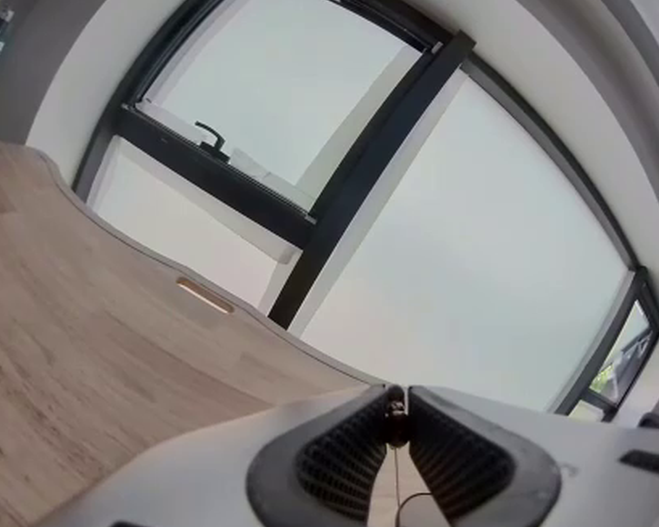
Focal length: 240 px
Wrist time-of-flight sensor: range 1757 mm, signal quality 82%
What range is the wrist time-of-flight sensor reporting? 1757 mm
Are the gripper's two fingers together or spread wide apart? The fingers are together, with their tips nearly touching.
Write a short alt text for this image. A gripper with dark ridged fingers in front of a wood-look surface and large dark-framed windows.
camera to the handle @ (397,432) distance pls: 8.6 centimetres
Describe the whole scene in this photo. The view is tilted and distorted by a wide-angle lens, showing a pale wood-look surface on the left and large dark-framed windows behind it. The gripper's two dark, ridged fingers are at the bottom. The walls around the windows are white and grey.
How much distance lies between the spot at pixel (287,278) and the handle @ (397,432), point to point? 67.8 centimetres
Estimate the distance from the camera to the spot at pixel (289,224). 75.8 centimetres
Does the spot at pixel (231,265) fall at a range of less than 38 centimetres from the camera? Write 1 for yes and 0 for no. 0
